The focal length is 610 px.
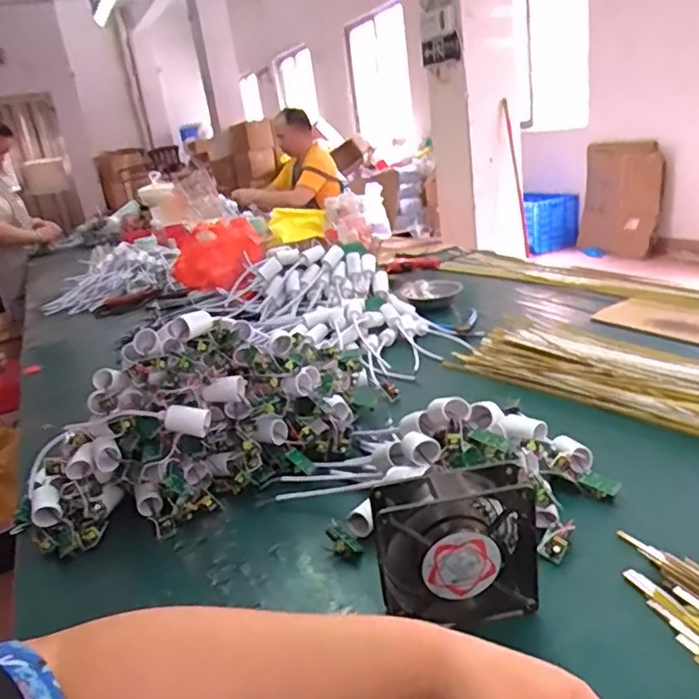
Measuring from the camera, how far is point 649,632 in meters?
0.454

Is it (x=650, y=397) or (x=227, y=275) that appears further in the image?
(x=227, y=275)

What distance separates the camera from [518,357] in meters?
0.927

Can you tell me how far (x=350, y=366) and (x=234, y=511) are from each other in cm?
26.7

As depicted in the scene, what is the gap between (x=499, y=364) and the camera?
3.057 feet

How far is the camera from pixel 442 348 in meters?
1.153

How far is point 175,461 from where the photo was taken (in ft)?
2.279

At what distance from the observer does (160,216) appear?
2.742 meters

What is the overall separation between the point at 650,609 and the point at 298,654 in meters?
0.296

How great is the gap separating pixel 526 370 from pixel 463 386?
9.6 cm

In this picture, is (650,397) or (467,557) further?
(650,397)

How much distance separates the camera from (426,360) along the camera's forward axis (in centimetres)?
104.8

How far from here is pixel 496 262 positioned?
5.515 ft

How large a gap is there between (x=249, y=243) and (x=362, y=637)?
135.4cm

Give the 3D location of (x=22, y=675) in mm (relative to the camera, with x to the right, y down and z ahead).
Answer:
(-165, 165, 308)

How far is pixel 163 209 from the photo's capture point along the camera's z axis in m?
2.746

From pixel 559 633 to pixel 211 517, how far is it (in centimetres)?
37.9

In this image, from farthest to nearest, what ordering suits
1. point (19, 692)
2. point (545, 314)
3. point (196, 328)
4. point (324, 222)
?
point (324, 222) → point (545, 314) → point (196, 328) → point (19, 692)

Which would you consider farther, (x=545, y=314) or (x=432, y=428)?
(x=545, y=314)

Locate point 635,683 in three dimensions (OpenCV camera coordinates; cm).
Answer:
(19.5, 22.8, 41.6)

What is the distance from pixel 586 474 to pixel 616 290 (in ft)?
2.447

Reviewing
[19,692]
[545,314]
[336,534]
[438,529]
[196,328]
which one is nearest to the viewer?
[19,692]

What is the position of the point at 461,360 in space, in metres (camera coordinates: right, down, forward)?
(0.183, 0.018, 0.996)
